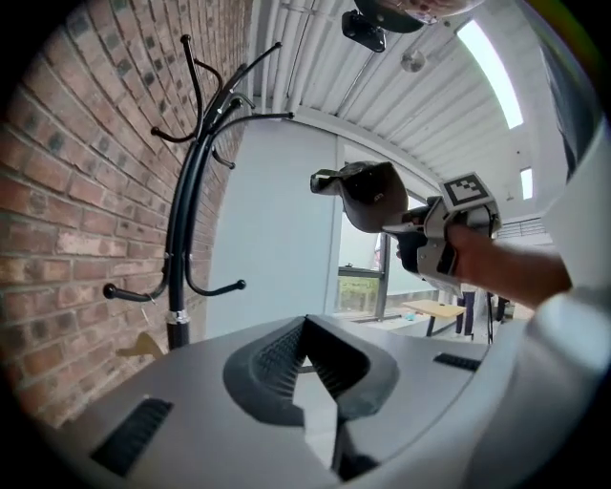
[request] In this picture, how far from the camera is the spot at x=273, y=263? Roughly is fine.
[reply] approximately 1.2 m
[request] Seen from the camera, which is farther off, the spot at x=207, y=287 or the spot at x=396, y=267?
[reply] the spot at x=396, y=267
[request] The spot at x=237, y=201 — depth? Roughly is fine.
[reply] approximately 1.2 m
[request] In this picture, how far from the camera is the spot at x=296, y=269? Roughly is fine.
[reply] approximately 1.3 m
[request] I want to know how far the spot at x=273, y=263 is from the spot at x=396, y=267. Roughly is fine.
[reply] approximately 1.9 m
